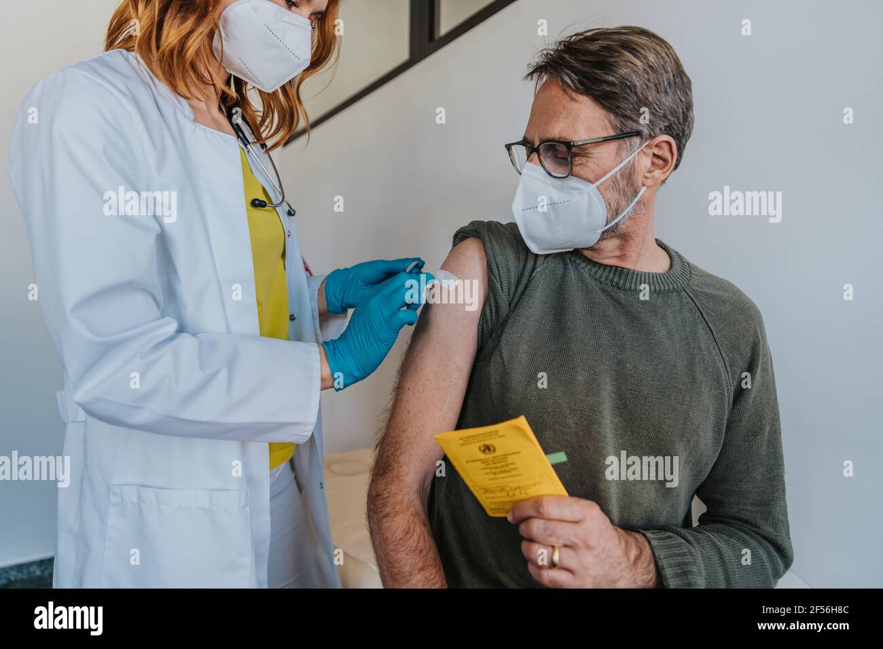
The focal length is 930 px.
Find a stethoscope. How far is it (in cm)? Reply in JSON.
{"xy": [257, 159], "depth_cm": 110.6}
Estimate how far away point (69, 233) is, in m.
0.865
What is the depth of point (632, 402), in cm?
100.3
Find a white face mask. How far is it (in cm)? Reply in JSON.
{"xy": [564, 209], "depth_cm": 101.6}
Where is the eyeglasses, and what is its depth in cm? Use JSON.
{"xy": [553, 153], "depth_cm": 102.5}
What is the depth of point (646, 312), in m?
1.033
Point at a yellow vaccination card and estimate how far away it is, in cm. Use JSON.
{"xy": [500, 464], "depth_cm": 83.7}
